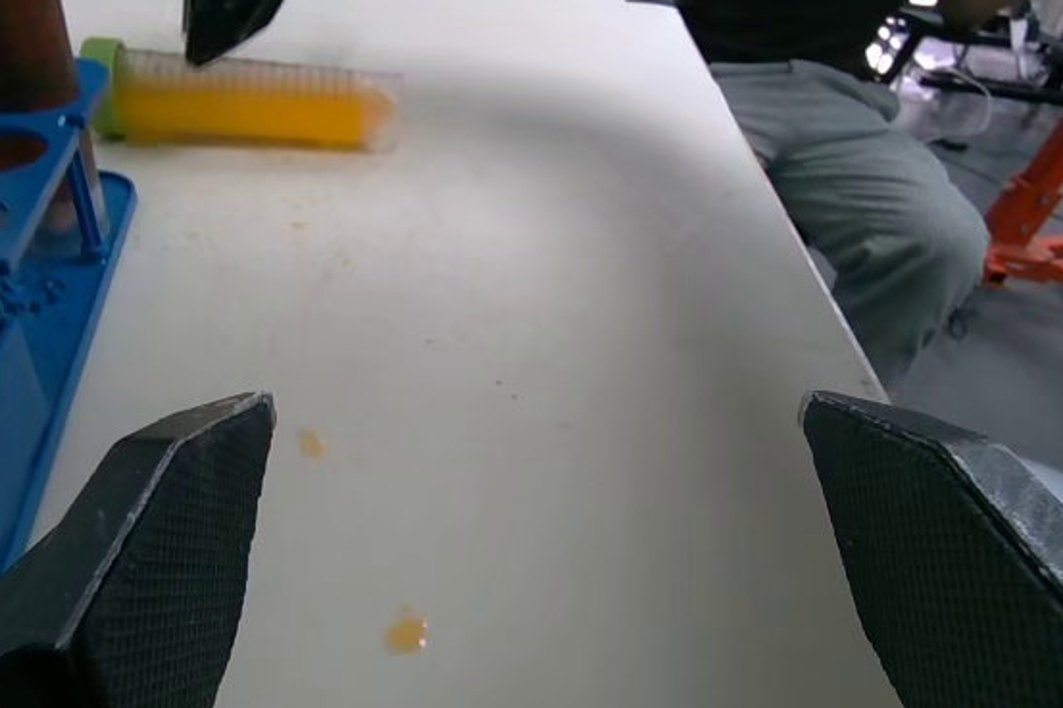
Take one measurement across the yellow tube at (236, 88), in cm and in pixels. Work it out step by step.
Real span ≈ 3.0 cm
Edges: (230, 140), (240, 60)
Span in pixels = √((240 − 230)² + (140 − 60)²) = 81 px
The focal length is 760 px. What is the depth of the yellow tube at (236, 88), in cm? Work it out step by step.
Depth = focal length × real span / span in pixels = 760 × 3.0 / 81 = 28.1 cm
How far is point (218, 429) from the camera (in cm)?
8.1
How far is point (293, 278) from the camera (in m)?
0.228
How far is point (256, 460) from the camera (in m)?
0.092
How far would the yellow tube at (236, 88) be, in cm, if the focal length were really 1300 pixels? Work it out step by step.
Depth = focal length × real span / span in pixels = 1300 × 3.0 / 81 = 48.1 cm
